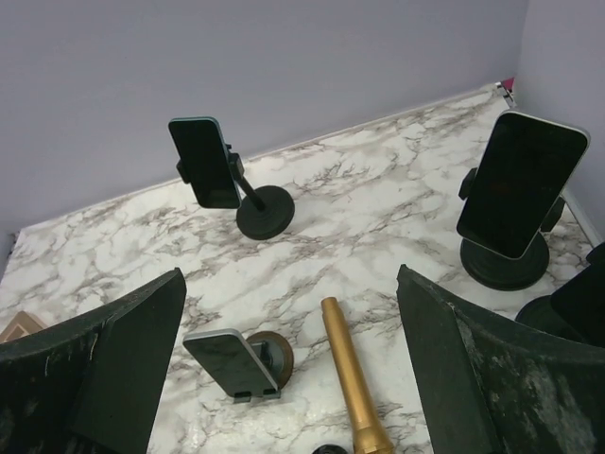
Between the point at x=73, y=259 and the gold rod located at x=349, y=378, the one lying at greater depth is the point at x=73, y=259.
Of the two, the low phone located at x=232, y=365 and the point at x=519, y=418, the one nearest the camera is the point at x=519, y=418.
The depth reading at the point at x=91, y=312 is 9.9 centimetres.
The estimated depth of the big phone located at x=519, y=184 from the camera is 33.0 centimetres.
